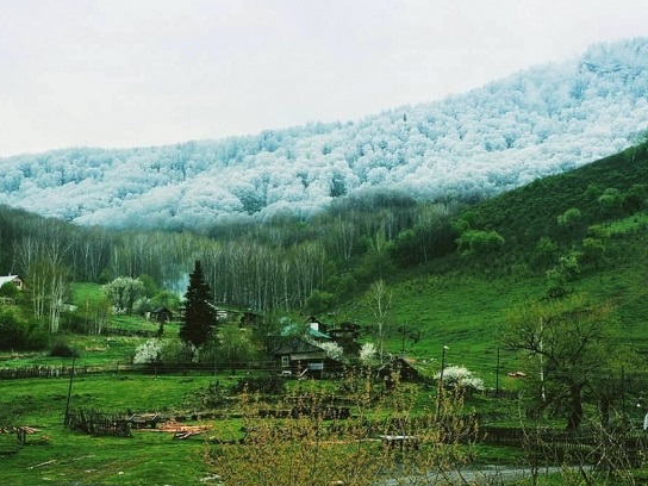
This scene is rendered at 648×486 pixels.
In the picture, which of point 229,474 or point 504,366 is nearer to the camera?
point 229,474

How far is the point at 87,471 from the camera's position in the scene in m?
31.8

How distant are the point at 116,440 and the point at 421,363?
4188 centimetres

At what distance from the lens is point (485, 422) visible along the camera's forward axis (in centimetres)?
4806

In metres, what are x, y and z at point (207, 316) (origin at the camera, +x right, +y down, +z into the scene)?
(-12.98, 8.19, 79.59)

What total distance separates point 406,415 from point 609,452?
5439mm

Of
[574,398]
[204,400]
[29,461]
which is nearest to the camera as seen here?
[29,461]

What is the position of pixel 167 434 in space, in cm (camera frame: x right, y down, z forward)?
(-963, 1176, 4386)

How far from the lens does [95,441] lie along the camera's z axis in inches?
1603

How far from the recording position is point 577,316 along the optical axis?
5206 centimetres

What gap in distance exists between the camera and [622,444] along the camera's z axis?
338 inches

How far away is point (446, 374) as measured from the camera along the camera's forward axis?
61.6 m

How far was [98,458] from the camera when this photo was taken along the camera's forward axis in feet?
115

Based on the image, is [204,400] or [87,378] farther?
[87,378]

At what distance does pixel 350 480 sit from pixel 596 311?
43.1 metres

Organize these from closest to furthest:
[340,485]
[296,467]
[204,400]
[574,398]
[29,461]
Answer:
[296,467] < [340,485] < [29,461] < [574,398] < [204,400]

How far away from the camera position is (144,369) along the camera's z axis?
240 feet

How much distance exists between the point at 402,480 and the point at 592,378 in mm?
35658

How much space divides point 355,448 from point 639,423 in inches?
1385

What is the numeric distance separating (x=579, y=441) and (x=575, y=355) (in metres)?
9.68

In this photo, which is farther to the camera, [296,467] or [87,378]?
[87,378]

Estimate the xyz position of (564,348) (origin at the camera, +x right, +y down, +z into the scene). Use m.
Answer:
(15.74, 6.92, 46.85)

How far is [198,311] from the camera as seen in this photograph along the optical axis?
78705 millimetres
